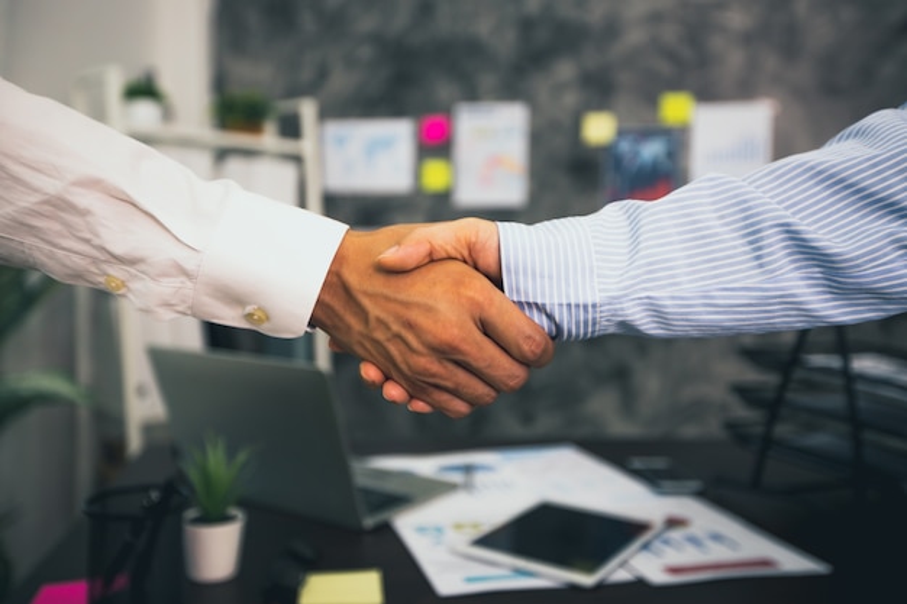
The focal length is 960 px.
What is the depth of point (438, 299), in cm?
117.7
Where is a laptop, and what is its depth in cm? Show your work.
Pixel: (281, 435)
Edge pixels: (148, 351), (400, 510)
Size in the image = sqrt((400 - 148)**2 + (510 - 351)**2) = 298 px
True size ~ 37.5 cm
Depth = focal length * true size / size in the image = 960 * 37.5 / 298 = 120.8 cm
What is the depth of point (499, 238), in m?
1.193
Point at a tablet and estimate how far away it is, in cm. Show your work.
Pixel: (562, 542)
Edge pixels: (452, 546), (661, 529)
Size in the image = sqrt((661 - 452)**2 + (546 - 529)**2) = 210 px
True size ~ 24.1 cm
Depth = focal length * true size / size in the image = 960 * 24.1 / 210 = 110.2 cm
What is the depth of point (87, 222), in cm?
108.5
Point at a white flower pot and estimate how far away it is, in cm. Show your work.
Pixel: (212, 546)
Edge pixels: (202, 582), (232, 507)
Size in the image = sqrt((232 - 202)**2 + (582 - 507)**2) = 81 px
True size ~ 8.9 cm
Depth = focal length * true size / size in the image = 960 * 8.9 / 81 = 105.5 cm
